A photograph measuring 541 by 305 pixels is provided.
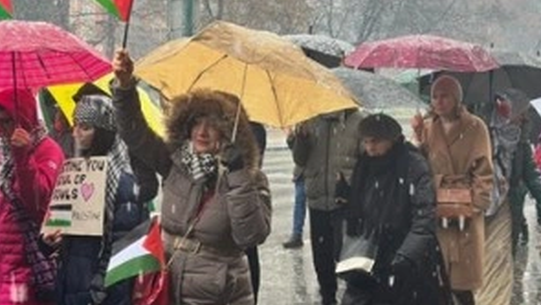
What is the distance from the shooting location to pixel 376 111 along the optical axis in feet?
17.0

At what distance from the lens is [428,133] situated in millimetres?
6577

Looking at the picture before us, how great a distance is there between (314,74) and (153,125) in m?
0.73

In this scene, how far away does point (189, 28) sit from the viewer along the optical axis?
24.0 meters

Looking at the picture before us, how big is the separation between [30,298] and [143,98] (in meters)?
1.06

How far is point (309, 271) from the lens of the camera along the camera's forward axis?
31.8ft

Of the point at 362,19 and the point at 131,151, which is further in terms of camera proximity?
the point at 362,19

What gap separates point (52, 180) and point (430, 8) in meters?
44.8

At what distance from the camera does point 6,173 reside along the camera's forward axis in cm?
464

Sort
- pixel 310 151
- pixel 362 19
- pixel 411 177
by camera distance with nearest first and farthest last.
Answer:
pixel 411 177 < pixel 310 151 < pixel 362 19

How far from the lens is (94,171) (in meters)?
4.28

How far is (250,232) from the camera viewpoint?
12.3 ft

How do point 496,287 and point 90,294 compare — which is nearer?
point 90,294

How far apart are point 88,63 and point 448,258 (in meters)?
2.84

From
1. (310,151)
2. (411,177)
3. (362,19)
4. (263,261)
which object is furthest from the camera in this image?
(362,19)

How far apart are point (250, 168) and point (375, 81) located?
5.72ft

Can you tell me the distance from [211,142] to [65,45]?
1282 mm

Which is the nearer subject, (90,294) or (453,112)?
(90,294)

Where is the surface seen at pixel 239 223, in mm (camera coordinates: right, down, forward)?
(-117, 263, 3752)

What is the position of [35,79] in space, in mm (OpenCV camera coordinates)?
(-1149, -355, 4878)

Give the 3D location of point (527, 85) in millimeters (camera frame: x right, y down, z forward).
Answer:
(2085, -544, 8363)

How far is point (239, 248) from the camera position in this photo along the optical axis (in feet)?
12.6

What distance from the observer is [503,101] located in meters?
8.53
